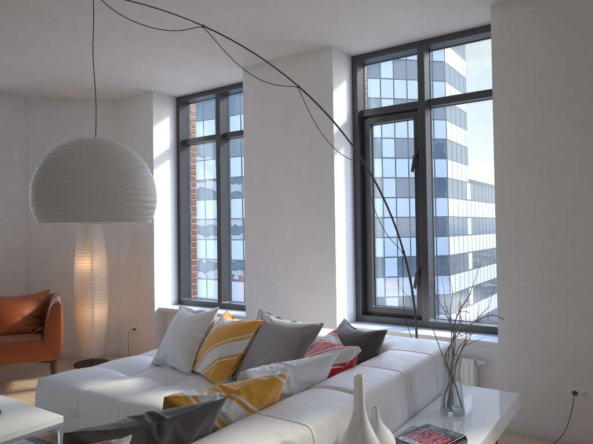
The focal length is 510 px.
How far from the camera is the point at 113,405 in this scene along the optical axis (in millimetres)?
3099

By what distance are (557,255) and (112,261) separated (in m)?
4.68

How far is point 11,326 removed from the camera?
4.84 metres

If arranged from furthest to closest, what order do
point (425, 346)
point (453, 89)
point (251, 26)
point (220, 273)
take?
1. point (220, 273)
2. point (453, 89)
3. point (251, 26)
4. point (425, 346)

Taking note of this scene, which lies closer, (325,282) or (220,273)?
(325,282)

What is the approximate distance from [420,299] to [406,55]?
6.96ft

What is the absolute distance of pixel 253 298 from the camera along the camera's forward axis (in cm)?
484

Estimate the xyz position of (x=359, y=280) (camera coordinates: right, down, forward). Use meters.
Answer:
(0.57, 0.53, 4.59)

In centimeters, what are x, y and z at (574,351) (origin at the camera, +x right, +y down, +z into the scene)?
(180, 84, 333)

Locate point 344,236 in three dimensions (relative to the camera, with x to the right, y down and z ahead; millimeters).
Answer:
(422, 129, 4482)

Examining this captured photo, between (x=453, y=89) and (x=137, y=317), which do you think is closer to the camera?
(x=453, y=89)

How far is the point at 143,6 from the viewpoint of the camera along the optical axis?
3587 mm

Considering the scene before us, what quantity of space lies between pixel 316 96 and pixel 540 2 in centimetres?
182

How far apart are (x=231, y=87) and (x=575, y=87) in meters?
3.34

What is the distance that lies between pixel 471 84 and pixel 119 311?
4484 mm

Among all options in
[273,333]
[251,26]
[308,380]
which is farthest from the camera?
[251,26]

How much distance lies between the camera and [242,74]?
4.95m

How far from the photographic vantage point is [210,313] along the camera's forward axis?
375 cm

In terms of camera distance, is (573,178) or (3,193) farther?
(3,193)

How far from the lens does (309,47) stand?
14.5 ft

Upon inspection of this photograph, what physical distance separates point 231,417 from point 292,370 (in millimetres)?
425

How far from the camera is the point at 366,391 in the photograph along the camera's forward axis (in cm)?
219

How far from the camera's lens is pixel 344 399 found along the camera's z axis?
6.82ft
